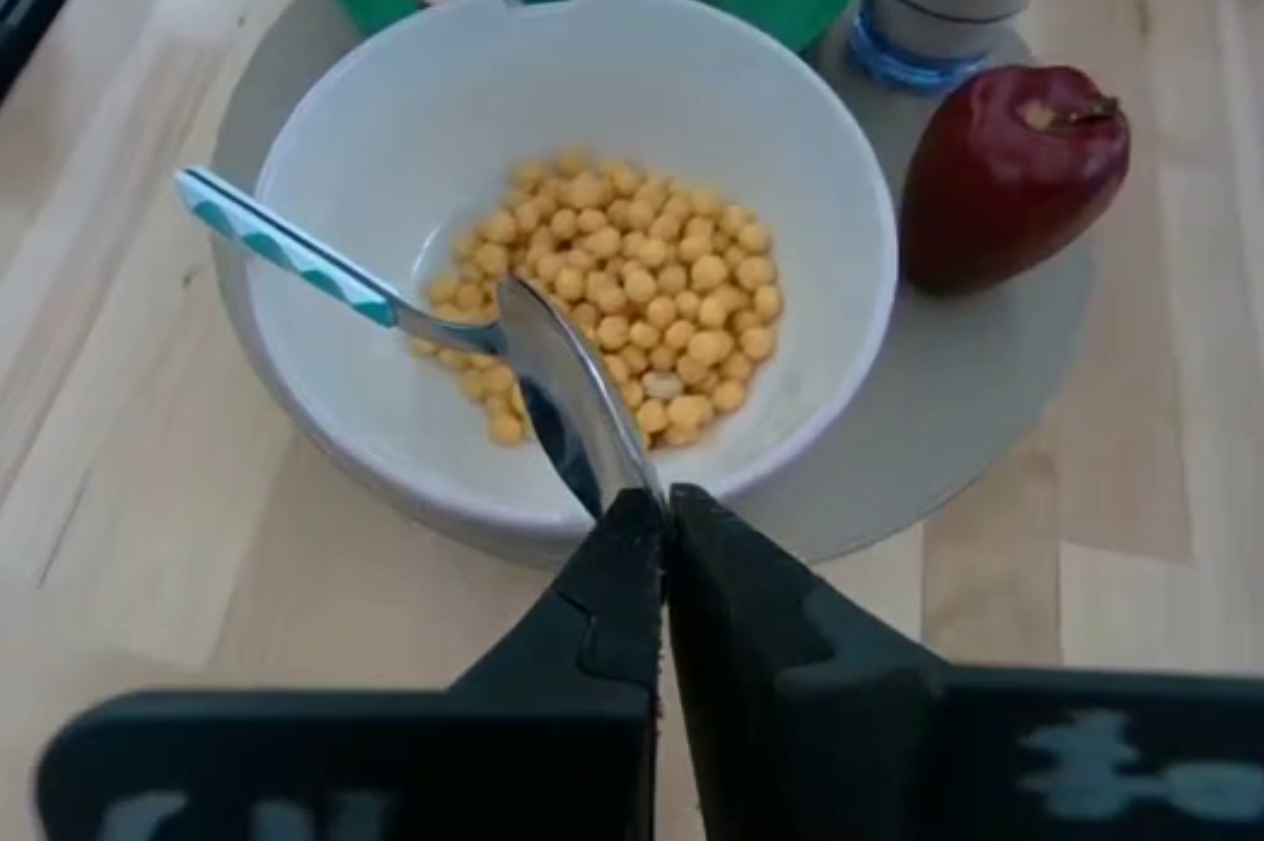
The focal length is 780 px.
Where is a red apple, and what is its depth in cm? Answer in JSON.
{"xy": [1018, 165], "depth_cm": 25.6}
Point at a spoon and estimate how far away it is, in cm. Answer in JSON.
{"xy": [578, 414], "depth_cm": 12.8}
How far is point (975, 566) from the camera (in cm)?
27.8
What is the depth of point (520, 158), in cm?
30.1
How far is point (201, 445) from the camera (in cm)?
29.7
